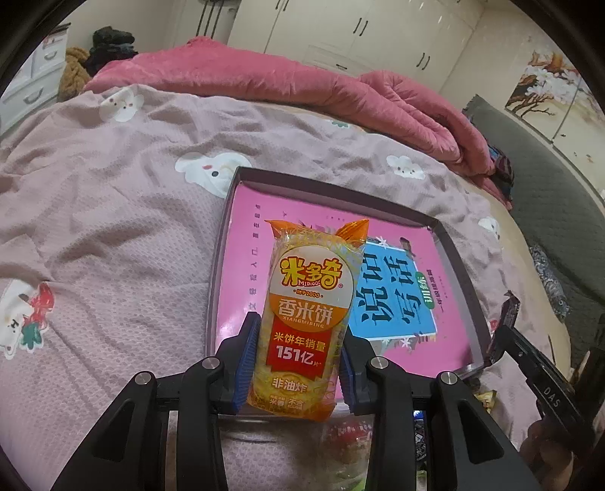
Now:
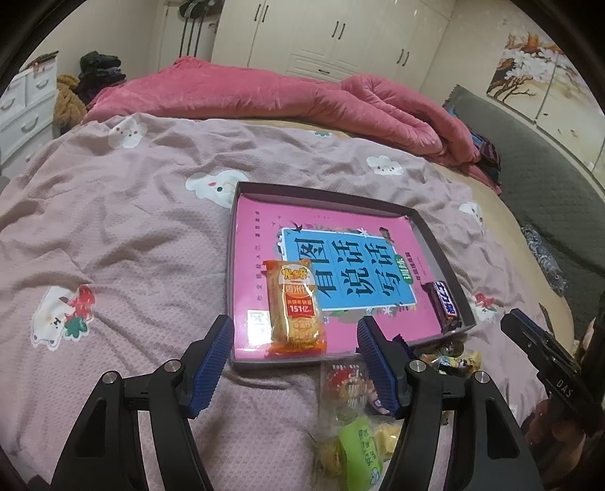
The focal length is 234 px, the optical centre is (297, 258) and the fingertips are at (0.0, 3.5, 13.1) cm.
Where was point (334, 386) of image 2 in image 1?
[337, 449]
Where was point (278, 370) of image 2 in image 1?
[269, 424]
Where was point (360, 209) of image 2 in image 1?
[380, 213]
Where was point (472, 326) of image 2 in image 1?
[491, 362]
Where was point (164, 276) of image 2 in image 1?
[134, 280]
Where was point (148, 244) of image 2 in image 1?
[119, 236]
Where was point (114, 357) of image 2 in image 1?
[68, 381]
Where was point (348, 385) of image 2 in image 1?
[355, 450]
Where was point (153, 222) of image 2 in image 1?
[128, 209]
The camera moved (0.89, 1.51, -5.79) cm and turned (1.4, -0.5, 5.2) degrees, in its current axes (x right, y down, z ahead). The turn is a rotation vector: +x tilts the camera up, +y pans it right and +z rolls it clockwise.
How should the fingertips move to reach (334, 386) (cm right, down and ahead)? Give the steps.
Match in image 1: (337, 449)
Lens distortion: too large to triangulate
Estimated depth ≈ 15.9 cm
Right of the camera ≈ 2.8 cm
Down from the camera ≈ 9.9 cm
Offset = (right, down, depth) − fingertips = (2.8, 9.9, 15.9) − (0.0, 3.5, 13.1) = (2.8, 6.4, 2.8) cm
Is that point where the fingertips would close? no
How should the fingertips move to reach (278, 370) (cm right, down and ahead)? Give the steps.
Match in image 1: (269, 424)
Lens distortion: too large to triangulate
Estimated depth ≈ 17.4 cm
Right of the camera ≈ -1.6 cm
Down from the camera ≈ 9.1 cm
Offset = (right, down, depth) − fingertips = (-1.6, 9.1, 17.4) − (0.0, 3.5, 13.1) = (-1.6, 5.6, 4.3) cm
Is that point where the fingertips would close? no
